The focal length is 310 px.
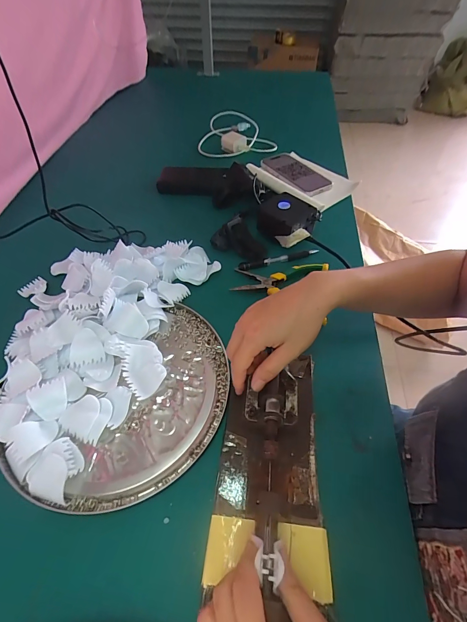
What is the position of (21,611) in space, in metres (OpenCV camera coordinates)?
(-0.173, 0.246, 0.256)

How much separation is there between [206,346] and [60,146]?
2.815ft

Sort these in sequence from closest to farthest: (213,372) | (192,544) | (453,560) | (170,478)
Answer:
1. (453,560)
2. (192,544)
3. (170,478)
4. (213,372)

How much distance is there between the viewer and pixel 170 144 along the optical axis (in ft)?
3.353

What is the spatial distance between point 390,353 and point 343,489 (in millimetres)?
974

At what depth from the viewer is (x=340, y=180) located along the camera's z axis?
2.144 feet

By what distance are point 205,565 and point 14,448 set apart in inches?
8.52

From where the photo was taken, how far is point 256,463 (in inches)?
12.82

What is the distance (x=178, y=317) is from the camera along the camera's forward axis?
444 mm

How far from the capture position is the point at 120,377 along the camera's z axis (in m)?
0.375

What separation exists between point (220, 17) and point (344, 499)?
634mm

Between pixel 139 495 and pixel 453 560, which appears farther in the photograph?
pixel 139 495

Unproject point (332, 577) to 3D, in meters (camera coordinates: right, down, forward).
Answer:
(0.086, 0.231, 0.271)

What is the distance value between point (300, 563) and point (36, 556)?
235 mm

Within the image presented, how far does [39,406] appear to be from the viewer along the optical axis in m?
0.344

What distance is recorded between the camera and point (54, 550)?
0.931ft

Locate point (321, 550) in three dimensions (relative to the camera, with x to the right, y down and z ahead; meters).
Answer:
(0.079, 0.214, 0.280)

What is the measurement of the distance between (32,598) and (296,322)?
12.87 inches

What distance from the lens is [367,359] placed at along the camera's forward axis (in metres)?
0.396

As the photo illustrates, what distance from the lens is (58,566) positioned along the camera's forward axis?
0.902 feet

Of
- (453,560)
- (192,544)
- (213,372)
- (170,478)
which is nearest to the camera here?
(453,560)

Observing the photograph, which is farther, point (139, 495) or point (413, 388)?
point (413, 388)
